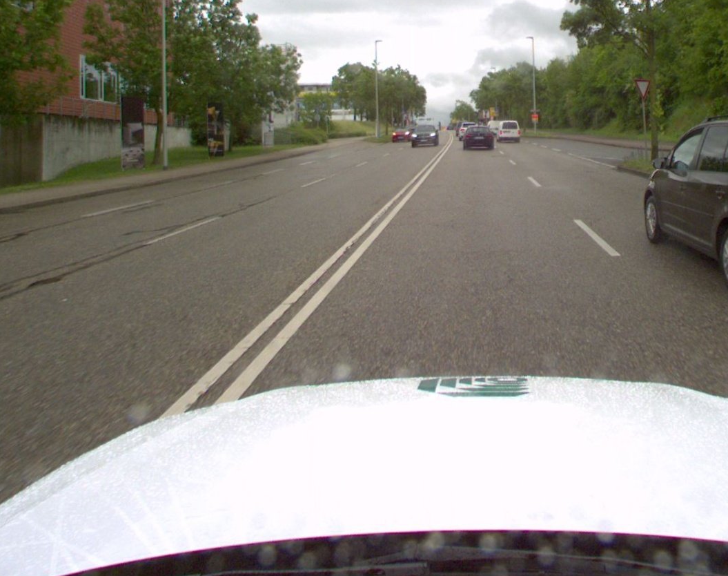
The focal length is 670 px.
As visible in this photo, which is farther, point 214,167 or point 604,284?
point 214,167

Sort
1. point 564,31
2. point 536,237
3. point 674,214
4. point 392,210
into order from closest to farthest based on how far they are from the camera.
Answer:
point 674,214
point 536,237
point 392,210
point 564,31

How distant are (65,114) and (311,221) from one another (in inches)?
1283

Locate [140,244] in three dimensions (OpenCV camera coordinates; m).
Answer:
(-3.26, -0.70, 10.73)

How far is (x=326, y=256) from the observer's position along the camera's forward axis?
8.30m

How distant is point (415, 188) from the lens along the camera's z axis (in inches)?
645

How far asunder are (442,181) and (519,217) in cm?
752

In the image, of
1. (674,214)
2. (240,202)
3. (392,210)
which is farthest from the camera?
(240,202)

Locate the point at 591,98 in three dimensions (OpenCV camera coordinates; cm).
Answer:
(2226, -1773, 6114)

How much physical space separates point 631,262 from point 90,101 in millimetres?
41079

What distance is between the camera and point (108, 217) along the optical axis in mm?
14460

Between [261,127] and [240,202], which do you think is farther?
[261,127]

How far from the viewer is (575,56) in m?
66.9

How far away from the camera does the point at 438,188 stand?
53.2 ft

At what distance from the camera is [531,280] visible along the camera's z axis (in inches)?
261

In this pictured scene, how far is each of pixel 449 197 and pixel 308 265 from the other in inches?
277

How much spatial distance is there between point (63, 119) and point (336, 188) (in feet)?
75.1

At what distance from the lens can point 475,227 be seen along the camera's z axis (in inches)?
398

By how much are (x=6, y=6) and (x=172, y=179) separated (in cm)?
798

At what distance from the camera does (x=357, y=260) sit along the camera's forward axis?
805 centimetres

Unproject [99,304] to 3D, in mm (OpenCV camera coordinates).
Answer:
(-2433, 85, 6965)

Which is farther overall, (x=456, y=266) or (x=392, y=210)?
(x=392, y=210)

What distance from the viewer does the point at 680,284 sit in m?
6.19
